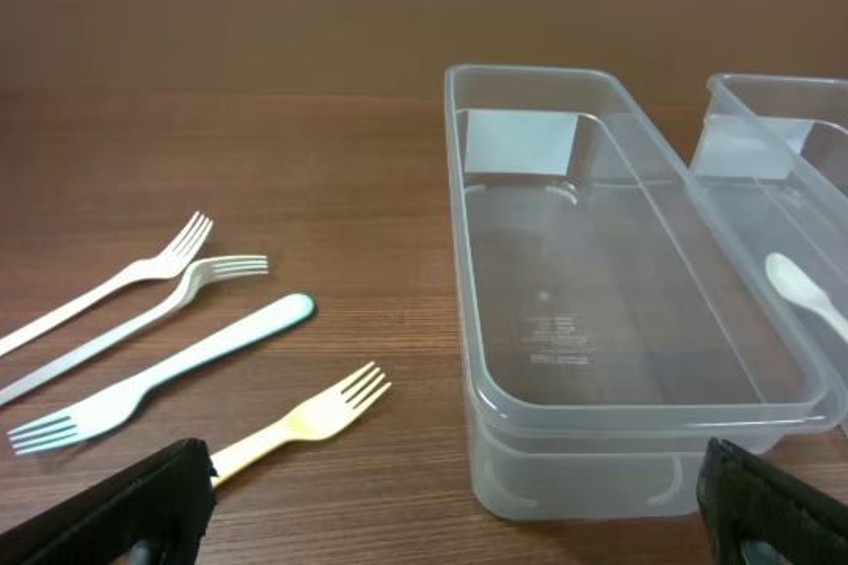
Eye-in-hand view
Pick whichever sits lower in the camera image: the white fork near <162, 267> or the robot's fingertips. The robot's fingertips.
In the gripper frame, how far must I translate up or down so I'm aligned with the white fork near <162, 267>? 2.6 in down.
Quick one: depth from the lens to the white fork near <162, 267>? Approximately 13.3 in.
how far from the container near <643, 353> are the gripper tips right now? Approximately 9.6 in.
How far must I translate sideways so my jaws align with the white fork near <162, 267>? 7.8 in to the left.
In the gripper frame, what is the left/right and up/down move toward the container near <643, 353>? 4.4 in to the right, then 4.1 in down.
